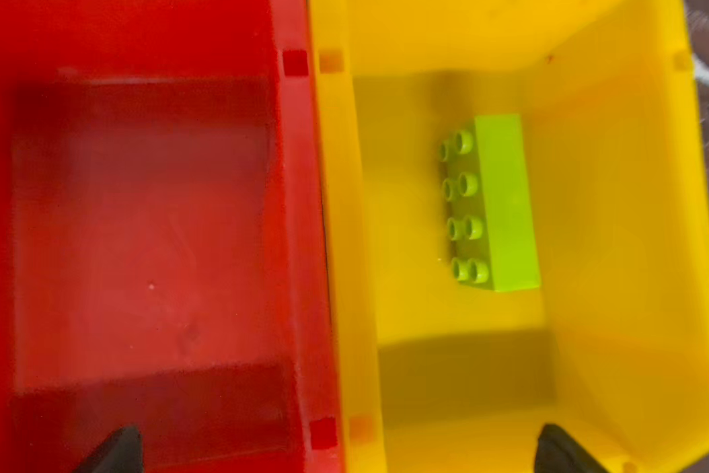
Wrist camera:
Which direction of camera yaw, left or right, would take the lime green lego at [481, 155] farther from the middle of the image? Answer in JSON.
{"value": "left"}
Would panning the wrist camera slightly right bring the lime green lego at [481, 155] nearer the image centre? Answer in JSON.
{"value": "yes"}
